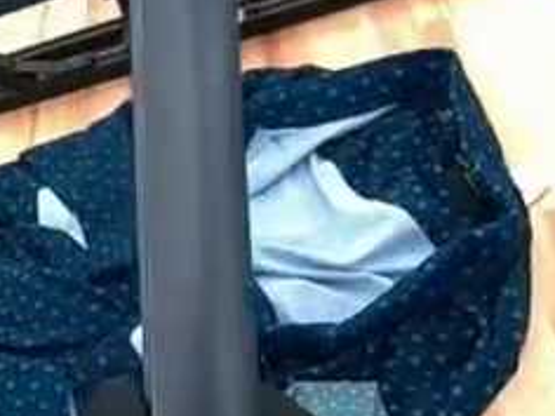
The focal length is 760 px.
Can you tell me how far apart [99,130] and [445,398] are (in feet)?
1.23

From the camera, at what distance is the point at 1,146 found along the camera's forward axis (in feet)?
2.37

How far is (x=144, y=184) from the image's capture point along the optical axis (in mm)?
92

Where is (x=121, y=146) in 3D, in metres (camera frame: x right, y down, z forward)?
(-0.134, -0.052, 0.647)

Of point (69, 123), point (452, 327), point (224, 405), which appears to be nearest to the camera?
point (224, 405)

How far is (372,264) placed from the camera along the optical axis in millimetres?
524

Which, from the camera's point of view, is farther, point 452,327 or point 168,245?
point 452,327

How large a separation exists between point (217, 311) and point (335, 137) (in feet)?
1.74

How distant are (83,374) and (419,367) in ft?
0.69

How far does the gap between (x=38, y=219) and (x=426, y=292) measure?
318 millimetres

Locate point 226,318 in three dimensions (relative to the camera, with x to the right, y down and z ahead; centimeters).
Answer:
(-0.6, 1.3, 8.7)

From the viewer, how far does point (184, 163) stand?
91 mm

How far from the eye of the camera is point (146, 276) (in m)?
0.09

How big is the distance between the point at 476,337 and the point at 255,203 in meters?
0.19

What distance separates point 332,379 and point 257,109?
0.795 ft

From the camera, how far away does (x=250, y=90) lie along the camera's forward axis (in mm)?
633

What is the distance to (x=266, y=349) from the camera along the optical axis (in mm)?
480

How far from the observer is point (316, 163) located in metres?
0.60

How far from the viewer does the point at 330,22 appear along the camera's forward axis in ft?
2.43

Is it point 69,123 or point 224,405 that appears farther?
point 69,123

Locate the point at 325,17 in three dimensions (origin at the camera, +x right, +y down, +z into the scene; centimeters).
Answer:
(4.0, -17.4, 74.8)

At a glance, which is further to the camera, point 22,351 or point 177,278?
point 22,351

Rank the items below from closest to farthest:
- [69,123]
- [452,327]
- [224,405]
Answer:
[224,405]
[452,327]
[69,123]
